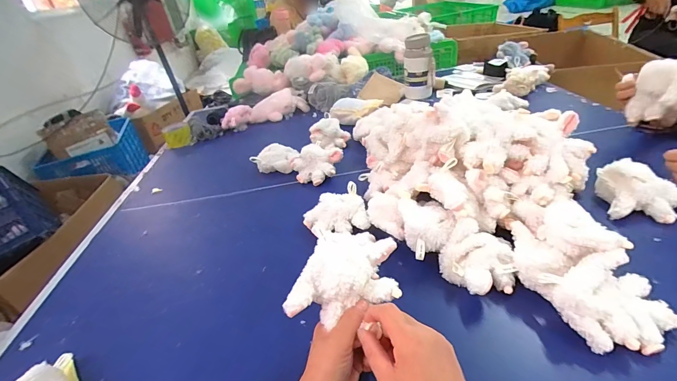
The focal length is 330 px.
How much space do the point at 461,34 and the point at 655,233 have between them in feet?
6.522

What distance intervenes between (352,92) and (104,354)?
3.266 feet

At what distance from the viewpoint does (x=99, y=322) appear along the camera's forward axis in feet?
1.702

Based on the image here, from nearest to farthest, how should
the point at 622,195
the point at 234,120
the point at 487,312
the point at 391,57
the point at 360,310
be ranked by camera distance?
1. the point at 360,310
2. the point at 487,312
3. the point at 622,195
4. the point at 234,120
5. the point at 391,57

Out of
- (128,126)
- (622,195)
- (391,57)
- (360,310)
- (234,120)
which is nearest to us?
(360,310)

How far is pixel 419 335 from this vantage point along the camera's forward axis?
318mm

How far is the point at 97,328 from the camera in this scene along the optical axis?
1.680ft

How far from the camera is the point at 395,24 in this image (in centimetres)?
131.3

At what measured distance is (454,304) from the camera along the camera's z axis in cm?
46.9

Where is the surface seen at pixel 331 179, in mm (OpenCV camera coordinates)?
(-17, -26, 793)

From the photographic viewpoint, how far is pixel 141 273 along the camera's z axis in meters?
0.596

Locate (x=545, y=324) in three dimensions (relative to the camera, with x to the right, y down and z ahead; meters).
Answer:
(0.271, 0.175, 0.430)

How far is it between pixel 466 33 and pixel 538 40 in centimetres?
55.2

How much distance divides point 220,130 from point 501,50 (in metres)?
1.029

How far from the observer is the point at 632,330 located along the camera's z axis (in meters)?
0.374

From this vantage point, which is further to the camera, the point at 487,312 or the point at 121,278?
the point at 121,278

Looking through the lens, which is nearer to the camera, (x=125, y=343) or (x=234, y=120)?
(x=125, y=343)

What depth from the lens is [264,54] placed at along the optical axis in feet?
4.614

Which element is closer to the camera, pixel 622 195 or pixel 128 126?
pixel 622 195

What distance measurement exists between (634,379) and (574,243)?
156 mm

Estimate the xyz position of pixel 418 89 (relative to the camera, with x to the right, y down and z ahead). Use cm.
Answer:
(27.7, -34.9, 113.8)

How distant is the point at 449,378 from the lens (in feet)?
0.984

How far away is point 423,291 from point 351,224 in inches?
7.39
